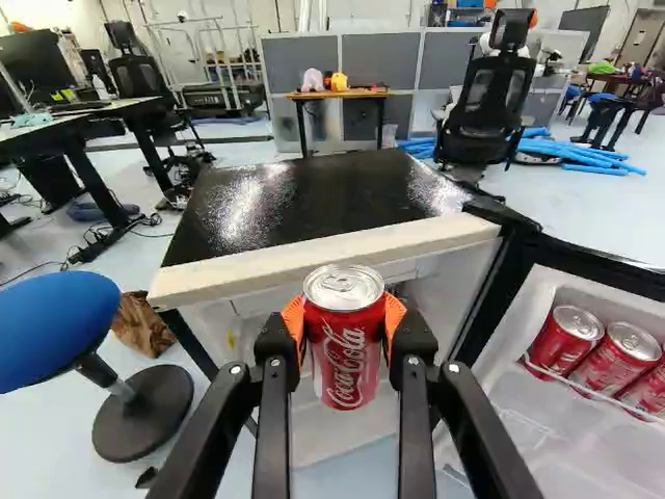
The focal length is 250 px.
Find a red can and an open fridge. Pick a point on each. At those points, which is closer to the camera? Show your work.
Red can: pixel (345, 352), depth ≈ 15.2 cm
Open fridge: pixel (301, 203), depth ≈ 39.6 cm
Depths: 15.2 < 39.6
Closer to the camera: red can
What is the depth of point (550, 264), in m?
0.313
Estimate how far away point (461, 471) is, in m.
0.691
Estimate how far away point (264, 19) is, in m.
5.233
